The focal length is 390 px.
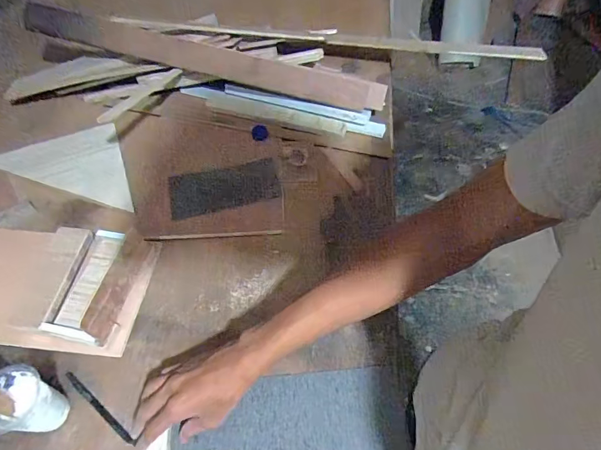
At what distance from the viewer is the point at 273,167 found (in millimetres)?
719

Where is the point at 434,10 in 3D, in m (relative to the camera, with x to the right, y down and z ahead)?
(0.702, -1.118, 2.016)

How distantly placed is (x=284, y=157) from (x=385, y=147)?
20.0cm

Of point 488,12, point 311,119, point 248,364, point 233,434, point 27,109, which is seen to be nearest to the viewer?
point 248,364

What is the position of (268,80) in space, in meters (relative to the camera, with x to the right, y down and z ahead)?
(-0.064, -0.285, 0.758)

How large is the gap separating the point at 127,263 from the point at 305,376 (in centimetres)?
29.9

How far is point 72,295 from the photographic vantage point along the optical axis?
22.22 inches

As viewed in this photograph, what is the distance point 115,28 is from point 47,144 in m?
0.266

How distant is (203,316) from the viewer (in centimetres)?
57.3

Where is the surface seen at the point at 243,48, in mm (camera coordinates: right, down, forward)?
(-120, -369, 808)

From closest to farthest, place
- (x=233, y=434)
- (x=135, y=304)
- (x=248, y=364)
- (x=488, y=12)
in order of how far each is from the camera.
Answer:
(x=248, y=364) < (x=233, y=434) < (x=135, y=304) < (x=488, y=12)

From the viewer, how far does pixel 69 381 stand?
52.1 cm

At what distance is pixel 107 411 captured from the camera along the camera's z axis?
507mm

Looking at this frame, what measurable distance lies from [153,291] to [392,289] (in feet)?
1.218

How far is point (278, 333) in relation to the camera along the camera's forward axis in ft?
1.372

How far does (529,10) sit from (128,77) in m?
2.318

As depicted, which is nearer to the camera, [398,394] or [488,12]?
[398,394]

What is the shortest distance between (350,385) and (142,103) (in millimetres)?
739

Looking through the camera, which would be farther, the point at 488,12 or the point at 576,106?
the point at 488,12

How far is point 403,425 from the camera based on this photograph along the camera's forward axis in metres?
0.479

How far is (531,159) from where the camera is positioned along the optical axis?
0.277 meters

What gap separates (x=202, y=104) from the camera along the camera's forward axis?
2.736 ft

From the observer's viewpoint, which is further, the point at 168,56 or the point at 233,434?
the point at 168,56
